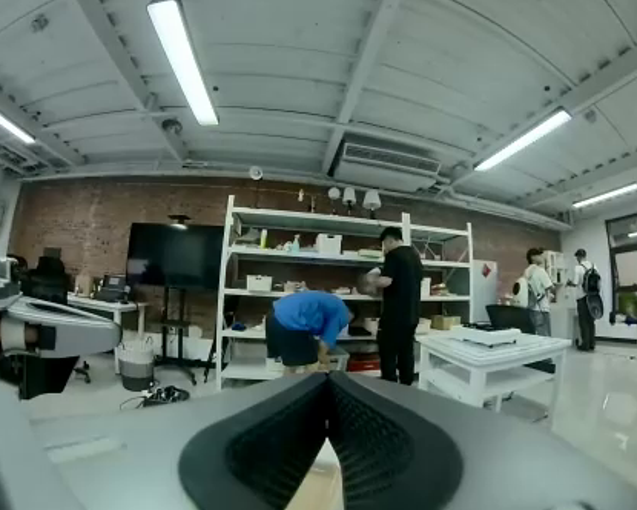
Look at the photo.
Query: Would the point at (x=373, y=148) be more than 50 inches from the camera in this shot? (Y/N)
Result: Y
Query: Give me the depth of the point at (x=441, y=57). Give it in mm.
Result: Looks like 1443 millimeters.
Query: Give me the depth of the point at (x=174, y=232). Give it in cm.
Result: That's 245.2 centimeters.
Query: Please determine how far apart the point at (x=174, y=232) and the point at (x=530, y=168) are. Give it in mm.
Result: It's about 4933 millimeters.
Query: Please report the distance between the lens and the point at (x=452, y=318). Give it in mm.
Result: Roughly 2538 millimeters from the viewpoint.
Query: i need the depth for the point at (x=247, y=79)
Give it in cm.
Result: That's 185.3 centimeters.
